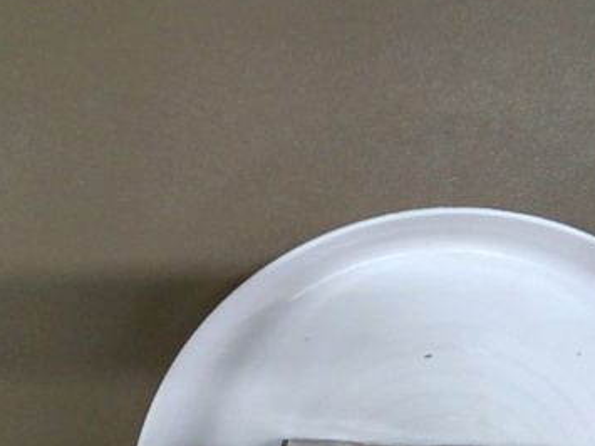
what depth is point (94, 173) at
The depth is 7.9 in.
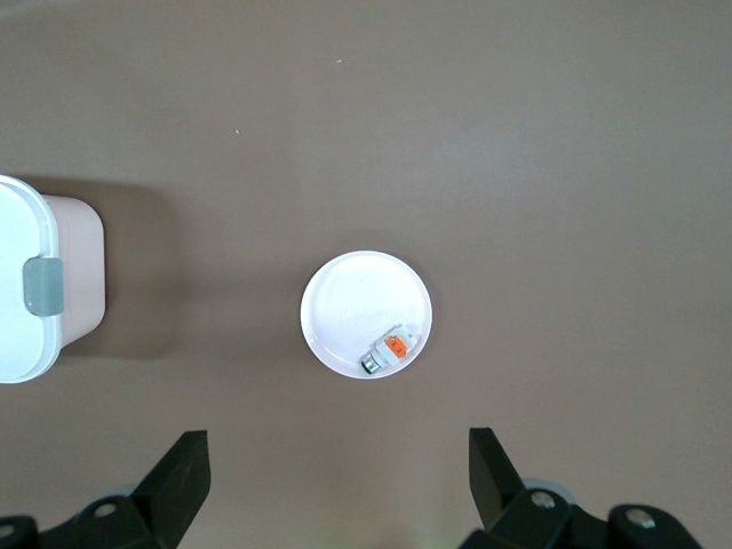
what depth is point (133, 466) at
The depth is 27.0 in.
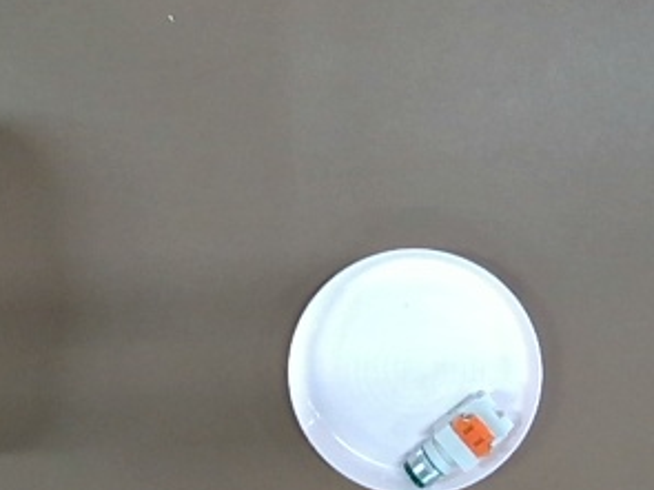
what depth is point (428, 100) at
The depth is 24.2 in.
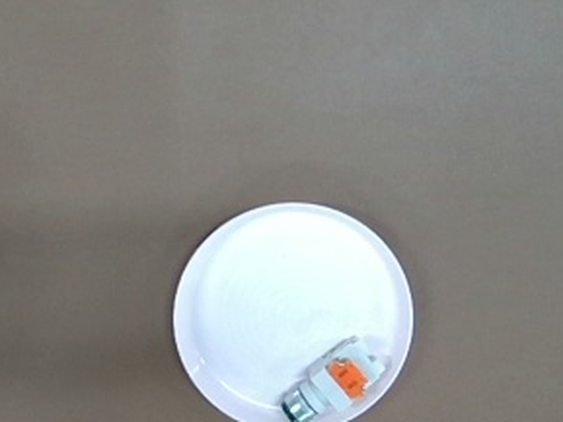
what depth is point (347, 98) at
The depth is 22.7 in.
